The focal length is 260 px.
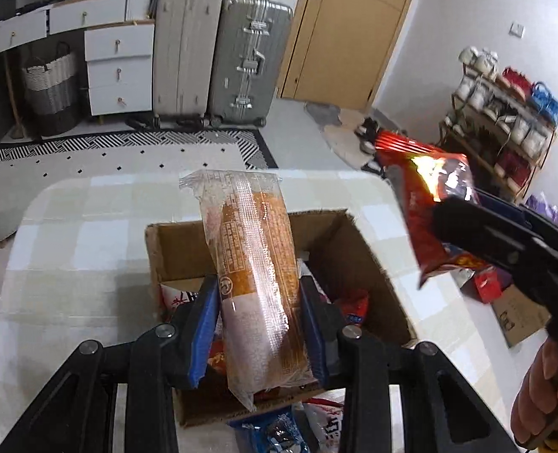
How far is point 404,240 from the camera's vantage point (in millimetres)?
472

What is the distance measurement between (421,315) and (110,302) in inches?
17.88

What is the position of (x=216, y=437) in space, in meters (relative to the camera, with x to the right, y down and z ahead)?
(-0.059, 0.222, 0.200)

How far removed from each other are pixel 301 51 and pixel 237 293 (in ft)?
6.667

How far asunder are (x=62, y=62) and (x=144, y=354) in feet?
4.968

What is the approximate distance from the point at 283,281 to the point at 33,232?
0.409m

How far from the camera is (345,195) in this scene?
508 millimetres

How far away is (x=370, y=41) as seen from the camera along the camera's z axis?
168.0cm

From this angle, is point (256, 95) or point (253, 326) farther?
point (256, 95)

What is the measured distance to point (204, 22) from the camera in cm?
88.6

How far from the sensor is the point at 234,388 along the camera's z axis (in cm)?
10.3

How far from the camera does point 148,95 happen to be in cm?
109.8

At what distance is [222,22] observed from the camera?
92.0 cm

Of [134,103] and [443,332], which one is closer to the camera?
[443,332]

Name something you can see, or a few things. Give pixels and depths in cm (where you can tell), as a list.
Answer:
- checked tablecloth (89,246): 29.4 cm
- blue Oreo packet (279,445)
- shoe rack (508,119)
- open cardboard box (368,263): 25.7 cm

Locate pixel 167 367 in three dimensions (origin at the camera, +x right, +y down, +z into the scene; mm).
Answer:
(-32, 43, 65)

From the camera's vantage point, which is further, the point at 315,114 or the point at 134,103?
the point at 315,114

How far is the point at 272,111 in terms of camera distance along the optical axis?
1676 millimetres
